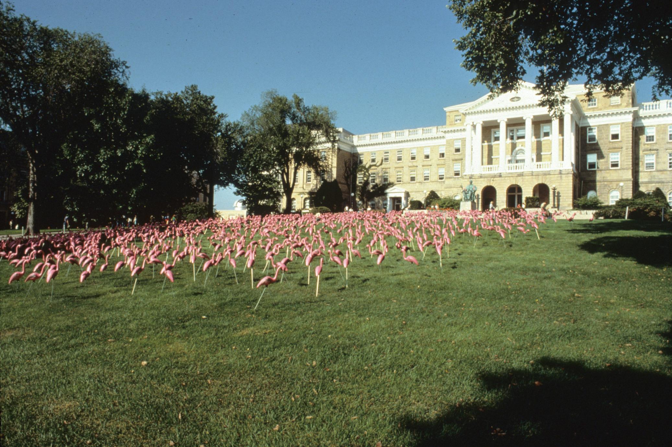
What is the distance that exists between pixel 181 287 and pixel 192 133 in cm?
2622

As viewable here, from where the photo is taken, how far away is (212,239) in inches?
590

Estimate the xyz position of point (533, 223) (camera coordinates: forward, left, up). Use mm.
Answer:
(14469, -7304, -18)

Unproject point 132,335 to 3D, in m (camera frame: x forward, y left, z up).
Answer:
(5.65, 2.93, -1.61)

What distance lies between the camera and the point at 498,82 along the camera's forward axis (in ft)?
49.1

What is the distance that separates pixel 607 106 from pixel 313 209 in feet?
121

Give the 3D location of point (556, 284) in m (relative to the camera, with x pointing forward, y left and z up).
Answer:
(8.52, -4.79, -1.34)

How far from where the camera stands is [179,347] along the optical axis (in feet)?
16.9

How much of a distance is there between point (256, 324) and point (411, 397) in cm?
294

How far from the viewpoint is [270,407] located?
3703 millimetres

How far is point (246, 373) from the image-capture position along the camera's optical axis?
4.38m

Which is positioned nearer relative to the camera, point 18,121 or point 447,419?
point 447,419

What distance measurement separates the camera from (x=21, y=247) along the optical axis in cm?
1259

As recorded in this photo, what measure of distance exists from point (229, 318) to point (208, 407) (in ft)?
8.91

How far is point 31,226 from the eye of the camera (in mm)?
22359

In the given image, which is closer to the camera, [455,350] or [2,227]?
[455,350]

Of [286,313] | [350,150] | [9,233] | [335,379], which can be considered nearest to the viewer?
[335,379]

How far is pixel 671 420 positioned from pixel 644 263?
29.4 ft

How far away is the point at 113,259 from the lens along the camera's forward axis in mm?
12750

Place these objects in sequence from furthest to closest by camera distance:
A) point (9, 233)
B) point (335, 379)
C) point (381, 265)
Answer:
point (9, 233), point (381, 265), point (335, 379)

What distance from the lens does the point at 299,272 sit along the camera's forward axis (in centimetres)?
982

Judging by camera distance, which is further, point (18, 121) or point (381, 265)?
point (18, 121)

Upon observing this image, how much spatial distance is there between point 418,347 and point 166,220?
23831 millimetres
